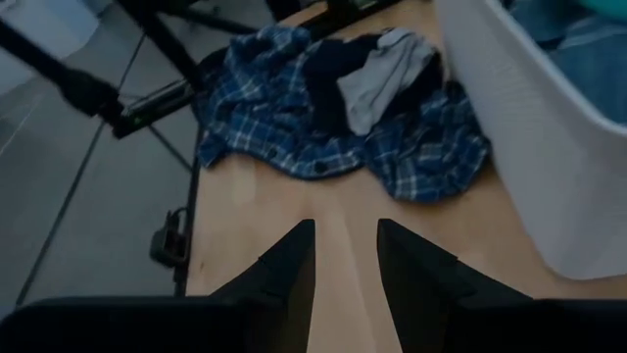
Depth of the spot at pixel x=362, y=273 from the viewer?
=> 36.4 cm
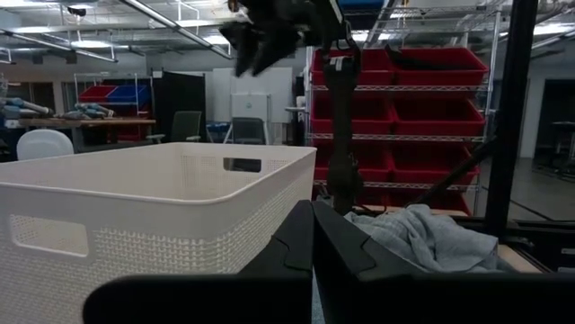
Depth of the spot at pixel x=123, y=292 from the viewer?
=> 3.5 cm
